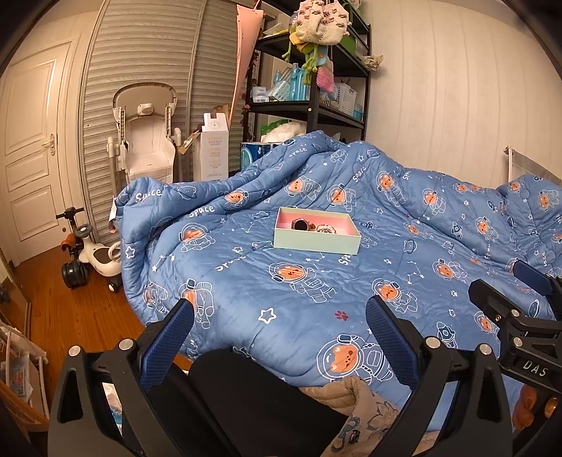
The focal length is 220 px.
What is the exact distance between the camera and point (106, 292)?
3.155 feet

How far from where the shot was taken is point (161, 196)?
1.502 ft

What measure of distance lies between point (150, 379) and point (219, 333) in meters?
0.27

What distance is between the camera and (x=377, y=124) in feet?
4.50

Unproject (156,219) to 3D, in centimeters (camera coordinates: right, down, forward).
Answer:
(-29.2, -3.9, 44.5)

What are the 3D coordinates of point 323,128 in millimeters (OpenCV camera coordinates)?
(373, -931, 1672)

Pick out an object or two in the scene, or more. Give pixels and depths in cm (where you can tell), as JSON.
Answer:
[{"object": "blue space-print quilt", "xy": [288, 293], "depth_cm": 34.6}, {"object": "ride-on toy", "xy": [90, 256]}, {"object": "white baby chair", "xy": [147, 140], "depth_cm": 120.1}, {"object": "tall white carton", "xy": [211, 151], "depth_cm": 78.3}]

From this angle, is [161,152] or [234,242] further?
[161,152]

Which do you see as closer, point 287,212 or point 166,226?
point 166,226

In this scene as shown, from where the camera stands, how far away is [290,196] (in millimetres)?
675

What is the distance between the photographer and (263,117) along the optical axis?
6.688 feet

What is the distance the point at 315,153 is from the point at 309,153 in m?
0.04

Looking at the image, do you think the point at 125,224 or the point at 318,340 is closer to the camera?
the point at 318,340

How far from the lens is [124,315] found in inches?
33.96

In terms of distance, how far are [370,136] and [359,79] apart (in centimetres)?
49.6

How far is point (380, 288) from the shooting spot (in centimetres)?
38.2

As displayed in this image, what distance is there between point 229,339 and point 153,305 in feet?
0.70

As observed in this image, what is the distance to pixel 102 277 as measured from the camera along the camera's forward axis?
3.487ft
